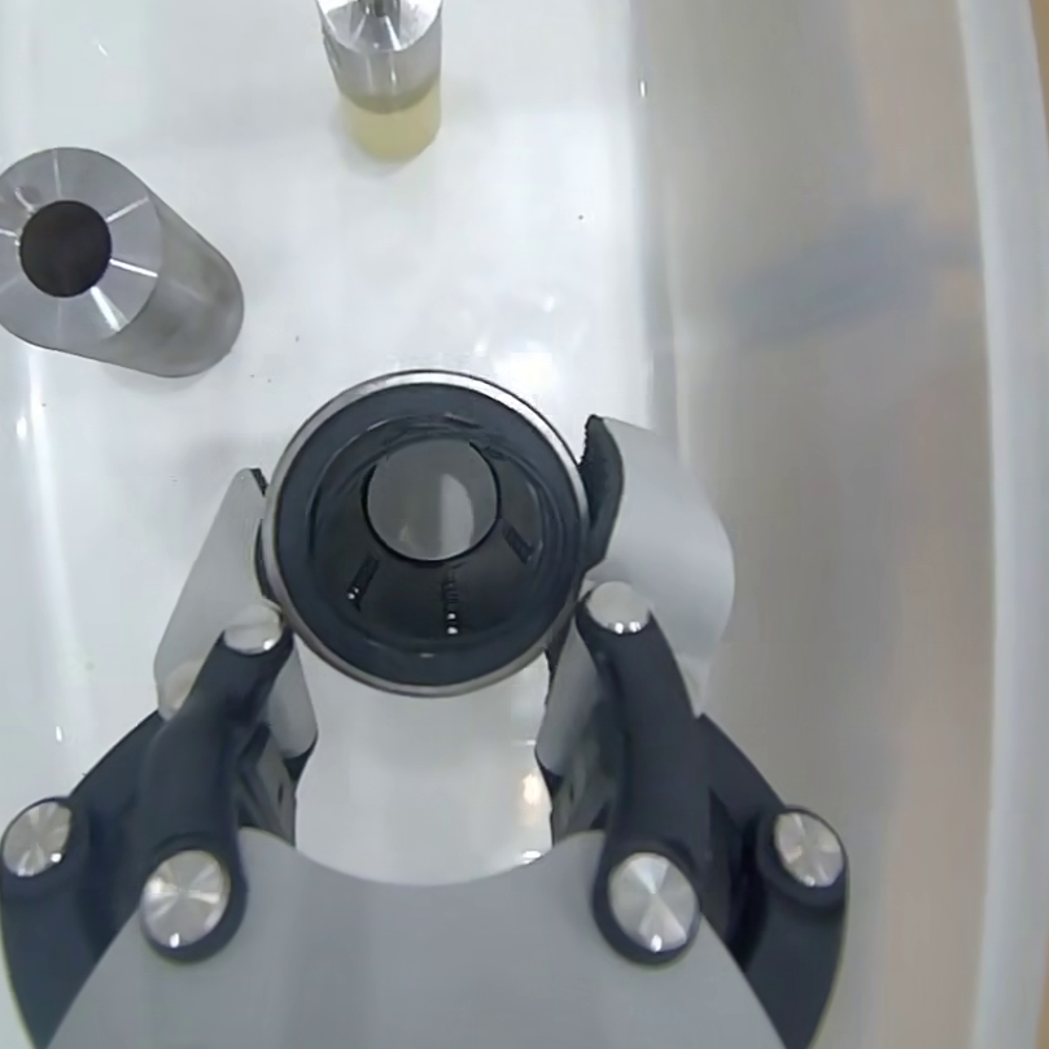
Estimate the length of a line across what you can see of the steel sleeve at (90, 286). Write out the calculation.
Physical size ≈ 3.6 cm
Endpoints: (37, 345), (166, 205)
Apparent size = √((166 − 37)² + (345 − 205)²) = 190 px
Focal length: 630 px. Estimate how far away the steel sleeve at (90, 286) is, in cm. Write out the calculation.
Distance from the camera = focal length × physical size ÷ apparent size = 630 × 3.6 ÷ 190 = 11.9 cm
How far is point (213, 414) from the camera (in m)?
0.166
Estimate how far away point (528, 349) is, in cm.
16.5
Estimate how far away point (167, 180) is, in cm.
16.4
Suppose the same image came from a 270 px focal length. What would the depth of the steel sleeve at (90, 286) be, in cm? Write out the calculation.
Distance from the camera = focal length × physical size ÷ apparent size = 270 × 3.6 ÷ 190 = 5.1 cm
